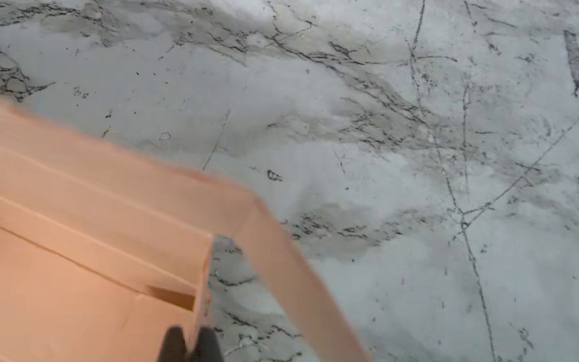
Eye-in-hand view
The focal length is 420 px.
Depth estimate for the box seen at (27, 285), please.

Around 7.4 inches

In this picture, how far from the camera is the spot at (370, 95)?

Around 10.5 inches

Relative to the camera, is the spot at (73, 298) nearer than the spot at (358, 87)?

Yep

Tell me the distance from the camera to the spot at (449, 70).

Around 11.1 inches

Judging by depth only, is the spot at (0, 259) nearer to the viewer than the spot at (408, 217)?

Yep

